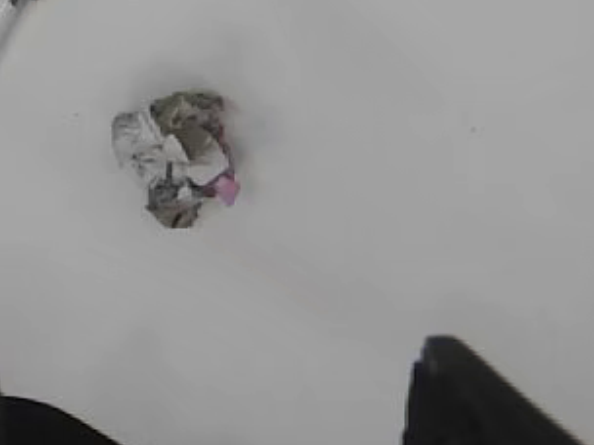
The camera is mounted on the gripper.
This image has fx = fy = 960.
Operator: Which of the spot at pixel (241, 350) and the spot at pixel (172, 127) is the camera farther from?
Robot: the spot at pixel (241, 350)
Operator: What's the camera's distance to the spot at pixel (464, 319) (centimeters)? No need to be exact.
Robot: 32 cm
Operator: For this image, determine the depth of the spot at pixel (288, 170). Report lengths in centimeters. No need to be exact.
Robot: 31 cm
